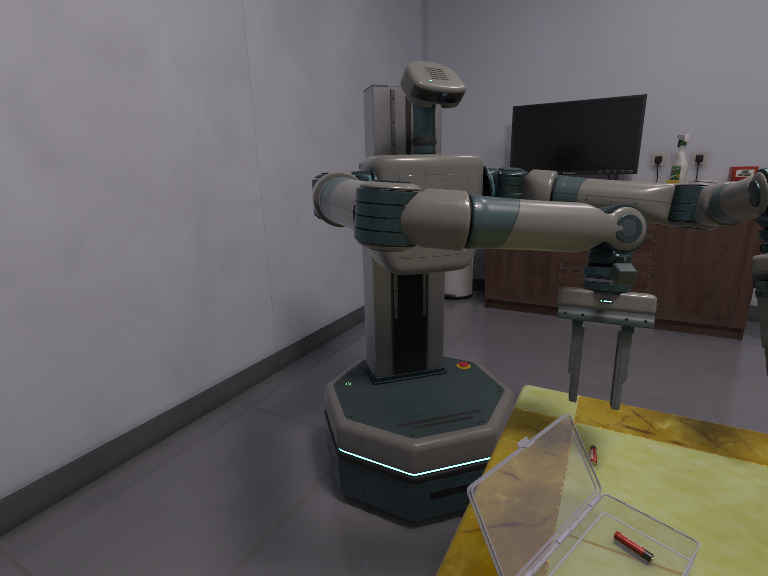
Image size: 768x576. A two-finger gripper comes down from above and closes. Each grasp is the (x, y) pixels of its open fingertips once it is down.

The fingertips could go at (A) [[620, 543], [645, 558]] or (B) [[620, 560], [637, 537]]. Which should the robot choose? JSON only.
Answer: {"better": "B", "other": "too_narrow"}

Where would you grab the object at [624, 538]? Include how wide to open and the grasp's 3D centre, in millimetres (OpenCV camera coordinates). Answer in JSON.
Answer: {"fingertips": [[608, 534], [659, 568]], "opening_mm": 60, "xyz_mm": [305, 322, 523]}

